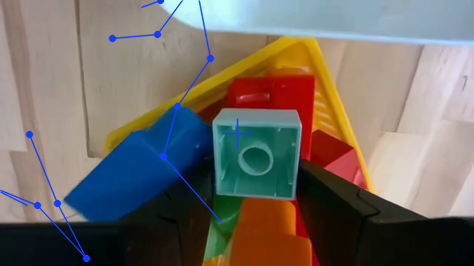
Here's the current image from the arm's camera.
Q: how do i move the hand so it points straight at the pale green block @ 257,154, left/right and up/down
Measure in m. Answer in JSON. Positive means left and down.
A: {"left_m": 0.002, "down_m": -0.015}
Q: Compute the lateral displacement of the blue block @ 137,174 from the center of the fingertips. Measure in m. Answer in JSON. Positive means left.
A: {"left_m": 0.046}
